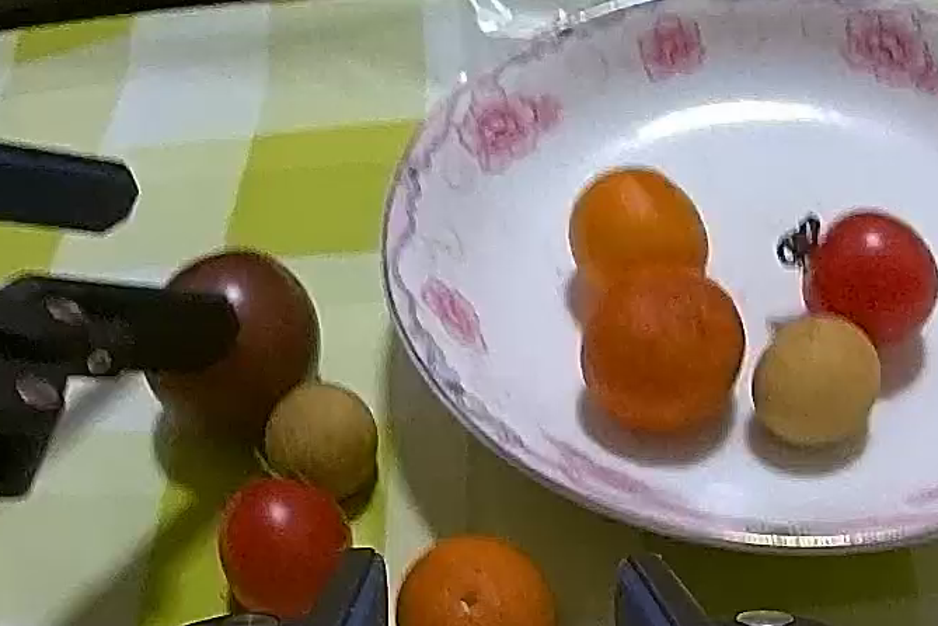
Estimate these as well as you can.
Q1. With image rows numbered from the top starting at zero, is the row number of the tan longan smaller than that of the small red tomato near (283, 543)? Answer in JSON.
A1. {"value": "yes"}

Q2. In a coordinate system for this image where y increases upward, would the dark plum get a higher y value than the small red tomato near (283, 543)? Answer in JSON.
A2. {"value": "yes"}

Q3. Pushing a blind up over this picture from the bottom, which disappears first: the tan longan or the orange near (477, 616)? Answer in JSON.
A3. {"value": "the orange"}

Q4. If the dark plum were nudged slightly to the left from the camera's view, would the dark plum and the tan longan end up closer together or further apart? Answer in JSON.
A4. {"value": "further apart"}

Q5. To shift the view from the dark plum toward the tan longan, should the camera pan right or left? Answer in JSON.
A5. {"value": "right"}

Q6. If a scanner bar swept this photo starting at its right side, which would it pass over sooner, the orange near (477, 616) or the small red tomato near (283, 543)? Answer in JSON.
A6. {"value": "the orange"}

